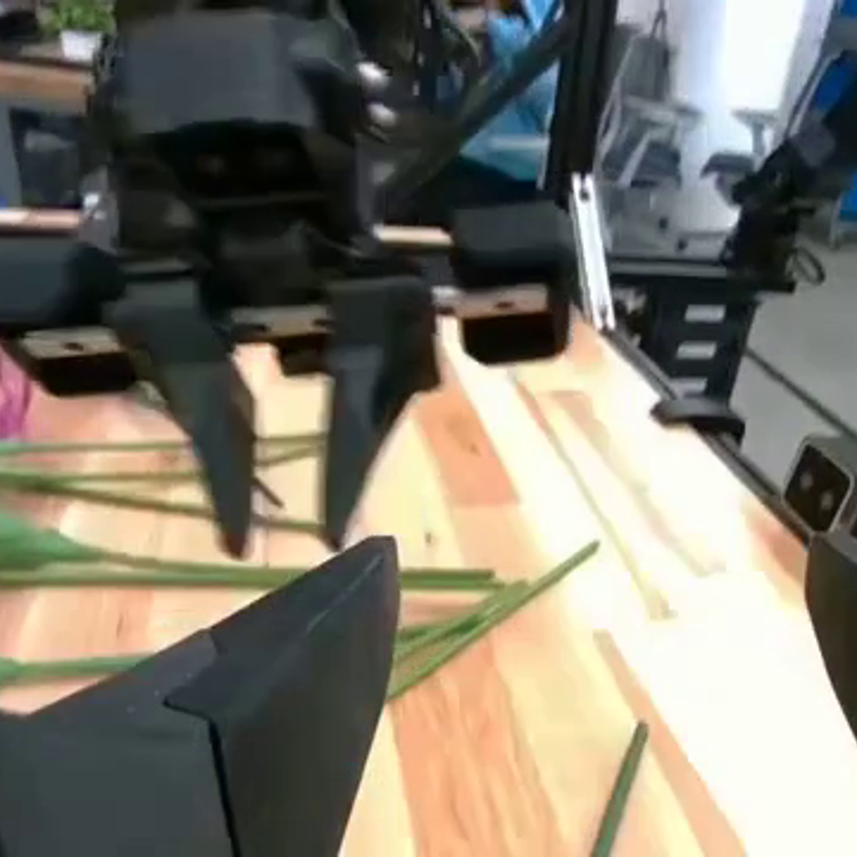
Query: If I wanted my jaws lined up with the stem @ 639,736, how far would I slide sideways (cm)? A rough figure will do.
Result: For the stem @ 639,736: 3 cm right.
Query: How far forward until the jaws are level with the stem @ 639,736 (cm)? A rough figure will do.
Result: Roughly 14 cm ahead of the tips.
